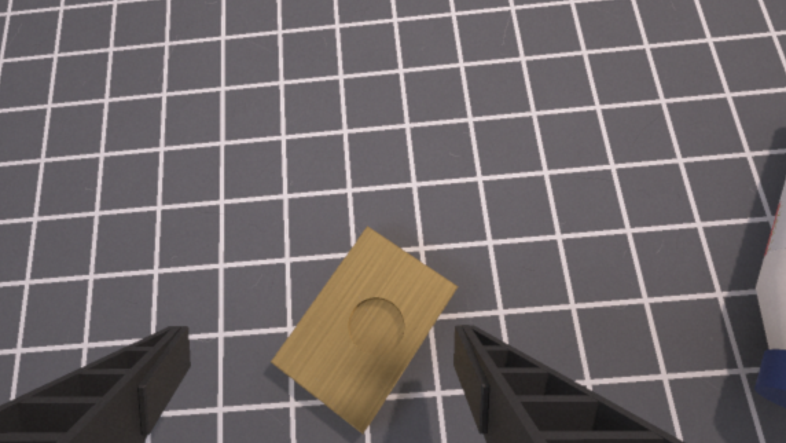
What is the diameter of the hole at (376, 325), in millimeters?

21 mm

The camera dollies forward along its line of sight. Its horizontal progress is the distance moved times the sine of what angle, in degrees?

15°

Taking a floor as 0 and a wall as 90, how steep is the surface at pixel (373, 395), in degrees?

0°

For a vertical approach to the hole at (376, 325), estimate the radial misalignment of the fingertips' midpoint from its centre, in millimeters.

19 mm

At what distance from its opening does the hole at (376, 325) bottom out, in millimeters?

6 mm

